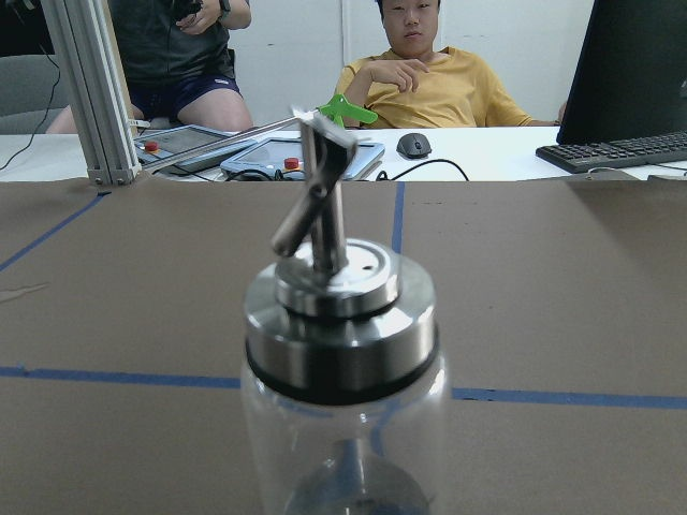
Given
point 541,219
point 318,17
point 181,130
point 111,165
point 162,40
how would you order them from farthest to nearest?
point 318,17 → point 162,40 → point 181,130 → point 111,165 → point 541,219

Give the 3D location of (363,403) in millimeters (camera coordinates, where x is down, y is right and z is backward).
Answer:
(35, 4, -118)

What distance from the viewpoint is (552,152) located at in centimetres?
104.5

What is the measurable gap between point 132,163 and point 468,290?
507mm

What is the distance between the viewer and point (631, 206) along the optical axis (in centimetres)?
58.2

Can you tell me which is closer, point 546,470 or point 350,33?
point 546,470

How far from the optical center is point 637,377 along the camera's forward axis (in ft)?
1.090

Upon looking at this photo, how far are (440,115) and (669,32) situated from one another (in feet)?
2.891

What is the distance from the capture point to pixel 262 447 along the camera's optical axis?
13.3 cm

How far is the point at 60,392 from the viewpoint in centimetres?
34.0

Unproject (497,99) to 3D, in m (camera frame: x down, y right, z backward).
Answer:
(-0.501, 0.488, -1.587)

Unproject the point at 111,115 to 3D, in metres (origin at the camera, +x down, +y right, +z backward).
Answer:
(-0.185, -0.307, -0.653)

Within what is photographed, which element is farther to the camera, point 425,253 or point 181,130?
point 181,130

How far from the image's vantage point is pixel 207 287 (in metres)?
0.455

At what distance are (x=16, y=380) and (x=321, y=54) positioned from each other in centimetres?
236.2

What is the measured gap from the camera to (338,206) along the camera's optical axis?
119mm

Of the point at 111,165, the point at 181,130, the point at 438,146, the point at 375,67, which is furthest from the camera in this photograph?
the point at 375,67

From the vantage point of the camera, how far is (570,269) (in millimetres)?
459

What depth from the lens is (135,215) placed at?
2.016 feet

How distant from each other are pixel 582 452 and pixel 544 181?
0.451 metres

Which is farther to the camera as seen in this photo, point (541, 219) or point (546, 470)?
point (541, 219)

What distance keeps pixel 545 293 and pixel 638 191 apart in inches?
11.75
